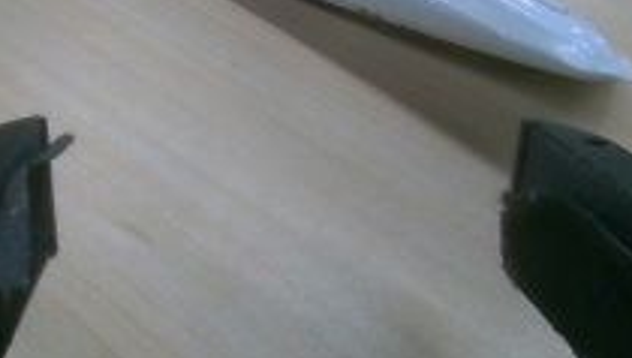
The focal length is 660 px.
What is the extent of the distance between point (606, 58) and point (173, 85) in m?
0.094

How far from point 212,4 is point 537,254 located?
0.352 ft

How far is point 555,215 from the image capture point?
0.093 m

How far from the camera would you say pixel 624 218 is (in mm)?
81

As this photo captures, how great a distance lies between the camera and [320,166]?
151 mm

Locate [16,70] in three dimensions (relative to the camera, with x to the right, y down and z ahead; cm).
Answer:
(-7.5, -2.7, 15.4)

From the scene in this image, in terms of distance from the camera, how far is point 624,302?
0.081 m

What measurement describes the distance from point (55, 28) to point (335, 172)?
0.267ft

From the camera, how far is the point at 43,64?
155mm

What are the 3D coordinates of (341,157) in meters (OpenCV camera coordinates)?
(0.005, -0.005, 0.153)

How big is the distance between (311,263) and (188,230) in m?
0.027

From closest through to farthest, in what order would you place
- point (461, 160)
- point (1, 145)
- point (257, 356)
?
1. point (1, 145)
2. point (257, 356)
3. point (461, 160)

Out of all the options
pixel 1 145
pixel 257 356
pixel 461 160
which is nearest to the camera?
pixel 1 145

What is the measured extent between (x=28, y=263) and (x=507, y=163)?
0.110m

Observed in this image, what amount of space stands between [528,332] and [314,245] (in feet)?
0.148

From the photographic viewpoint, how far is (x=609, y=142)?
0.301ft

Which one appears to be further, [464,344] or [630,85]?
[630,85]

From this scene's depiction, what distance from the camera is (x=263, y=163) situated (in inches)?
5.91

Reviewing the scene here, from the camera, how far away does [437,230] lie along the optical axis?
14.8 centimetres

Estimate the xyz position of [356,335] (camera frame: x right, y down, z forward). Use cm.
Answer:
(0.7, 3.1, 13.6)

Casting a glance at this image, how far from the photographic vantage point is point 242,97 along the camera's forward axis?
157 millimetres

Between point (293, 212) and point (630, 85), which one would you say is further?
point (630, 85)

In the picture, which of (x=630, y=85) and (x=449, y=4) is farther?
(x=630, y=85)
